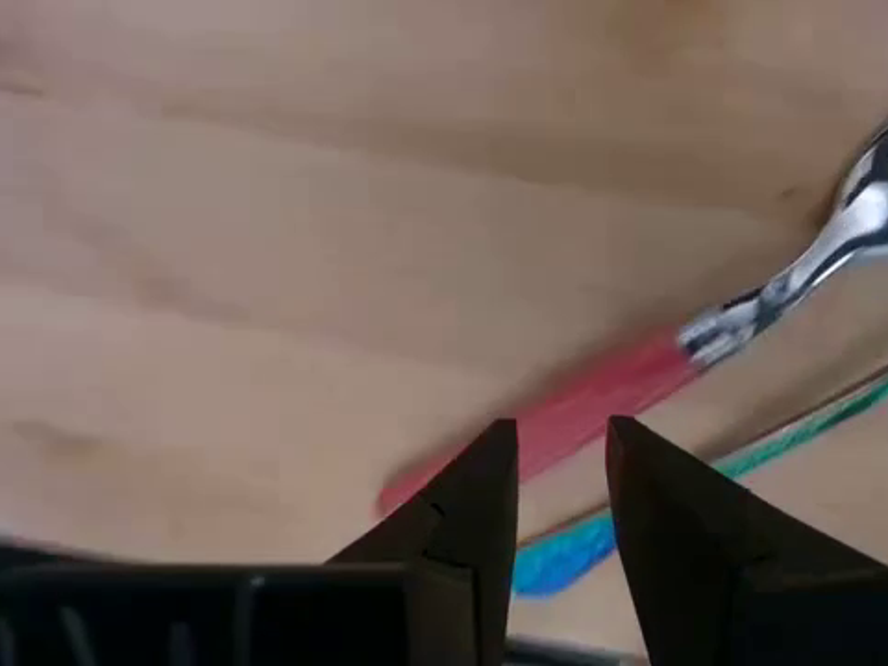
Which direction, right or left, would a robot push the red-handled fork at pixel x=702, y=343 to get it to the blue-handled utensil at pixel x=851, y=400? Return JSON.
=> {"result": "right"}
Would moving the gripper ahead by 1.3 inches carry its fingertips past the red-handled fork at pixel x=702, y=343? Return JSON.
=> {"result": true}
